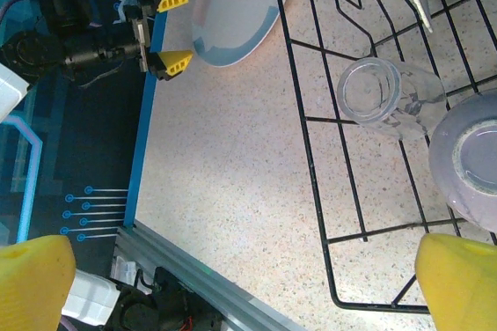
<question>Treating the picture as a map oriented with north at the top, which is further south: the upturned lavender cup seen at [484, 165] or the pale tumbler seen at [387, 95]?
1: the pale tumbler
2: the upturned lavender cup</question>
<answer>2</answer>
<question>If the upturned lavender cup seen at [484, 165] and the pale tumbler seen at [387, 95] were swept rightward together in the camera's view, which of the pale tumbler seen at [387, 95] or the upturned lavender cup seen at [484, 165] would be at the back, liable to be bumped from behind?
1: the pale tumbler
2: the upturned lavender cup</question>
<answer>1</answer>
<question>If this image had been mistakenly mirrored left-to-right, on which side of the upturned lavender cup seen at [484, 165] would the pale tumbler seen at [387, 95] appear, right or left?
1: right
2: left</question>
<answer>1</answer>
